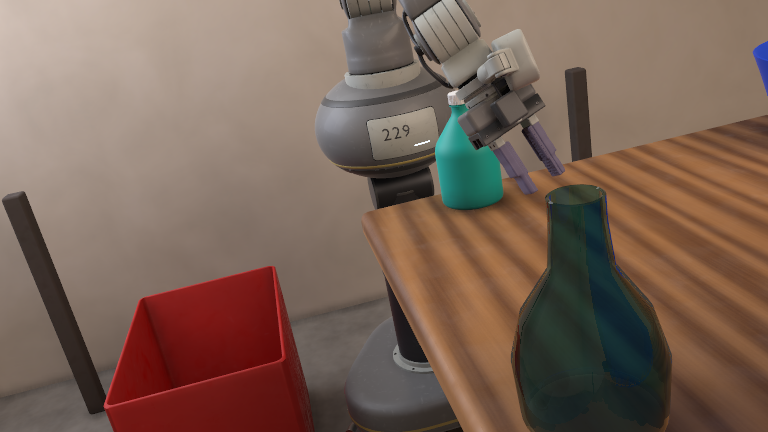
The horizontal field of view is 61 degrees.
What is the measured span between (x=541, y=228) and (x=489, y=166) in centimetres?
14.3

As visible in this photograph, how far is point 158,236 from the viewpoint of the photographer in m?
2.34

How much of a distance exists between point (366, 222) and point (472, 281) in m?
0.31

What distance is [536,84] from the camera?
244.8 centimetres

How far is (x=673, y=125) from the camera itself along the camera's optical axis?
2618 mm

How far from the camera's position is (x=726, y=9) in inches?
98.65

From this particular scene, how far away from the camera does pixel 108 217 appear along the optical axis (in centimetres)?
228.7

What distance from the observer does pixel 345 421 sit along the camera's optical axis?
1.93 meters

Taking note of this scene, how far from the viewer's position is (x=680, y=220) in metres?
0.87

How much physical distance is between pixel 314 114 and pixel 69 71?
0.80 m

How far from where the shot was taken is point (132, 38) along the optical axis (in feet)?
6.96

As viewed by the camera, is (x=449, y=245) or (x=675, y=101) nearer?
(x=449, y=245)

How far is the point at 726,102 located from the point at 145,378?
7.749ft

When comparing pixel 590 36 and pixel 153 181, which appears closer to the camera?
pixel 153 181

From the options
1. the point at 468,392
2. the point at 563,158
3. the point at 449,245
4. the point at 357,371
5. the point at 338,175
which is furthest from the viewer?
the point at 563,158

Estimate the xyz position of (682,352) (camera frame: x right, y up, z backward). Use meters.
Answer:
(0.279, -0.128, -0.615)

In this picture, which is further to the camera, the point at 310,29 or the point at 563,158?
the point at 563,158

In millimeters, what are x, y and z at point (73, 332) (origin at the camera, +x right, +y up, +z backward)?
(-989, -371, -2097)

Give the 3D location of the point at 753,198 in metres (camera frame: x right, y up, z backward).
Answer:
(0.503, 0.024, -0.896)

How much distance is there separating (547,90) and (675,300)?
6.157 feet

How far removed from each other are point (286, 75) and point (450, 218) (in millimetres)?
1393

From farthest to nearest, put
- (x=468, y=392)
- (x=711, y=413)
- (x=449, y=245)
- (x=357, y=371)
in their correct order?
(x=357, y=371) → (x=449, y=245) → (x=468, y=392) → (x=711, y=413)

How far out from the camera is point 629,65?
8.198ft
